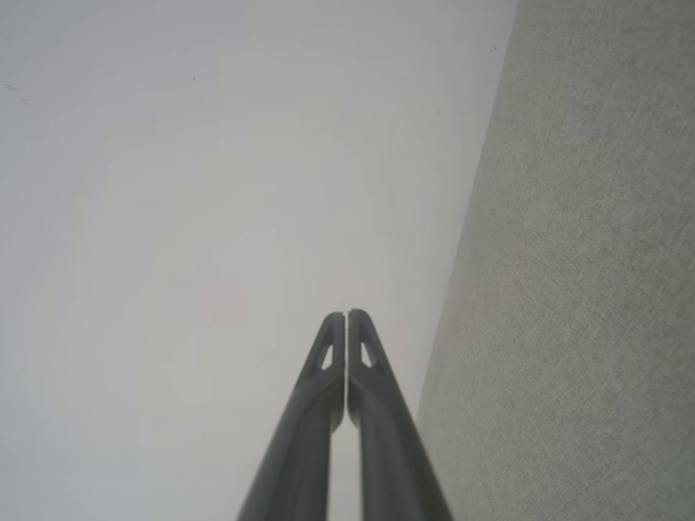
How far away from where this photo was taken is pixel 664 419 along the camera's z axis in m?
0.15

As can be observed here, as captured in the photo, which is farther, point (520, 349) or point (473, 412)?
point (473, 412)

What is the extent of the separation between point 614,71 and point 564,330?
143mm

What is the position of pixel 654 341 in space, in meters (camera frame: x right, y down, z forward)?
(0.134, 0.036, 0.155)

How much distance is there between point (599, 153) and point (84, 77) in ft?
1.79

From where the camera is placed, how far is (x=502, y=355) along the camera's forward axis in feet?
0.98

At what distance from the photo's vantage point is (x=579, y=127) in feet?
0.68

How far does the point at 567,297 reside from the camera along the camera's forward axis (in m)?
0.21

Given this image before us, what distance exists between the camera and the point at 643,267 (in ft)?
0.53

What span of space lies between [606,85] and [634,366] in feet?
0.47

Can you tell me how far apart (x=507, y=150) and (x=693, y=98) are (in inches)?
6.87

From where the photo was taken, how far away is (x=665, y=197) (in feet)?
0.49

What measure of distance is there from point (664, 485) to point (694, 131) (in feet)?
0.48

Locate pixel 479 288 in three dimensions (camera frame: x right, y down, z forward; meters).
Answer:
(0.131, 0.027, 0.356)

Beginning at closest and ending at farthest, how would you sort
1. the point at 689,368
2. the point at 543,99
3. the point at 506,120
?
1. the point at 689,368
2. the point at 543,99
3. the point at 506,120

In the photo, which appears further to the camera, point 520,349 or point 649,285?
point 520,349

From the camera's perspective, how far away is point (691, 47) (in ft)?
0.45

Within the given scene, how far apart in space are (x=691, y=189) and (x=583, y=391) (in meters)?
0.12

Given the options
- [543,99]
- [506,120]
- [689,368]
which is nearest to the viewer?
[689,368]

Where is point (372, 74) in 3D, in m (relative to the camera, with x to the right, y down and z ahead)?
(0.033, -0.238, 0.453)

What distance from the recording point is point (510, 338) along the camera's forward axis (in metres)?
0.28

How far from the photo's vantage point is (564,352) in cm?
21.5

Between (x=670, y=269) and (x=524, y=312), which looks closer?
(x=670, y=269)
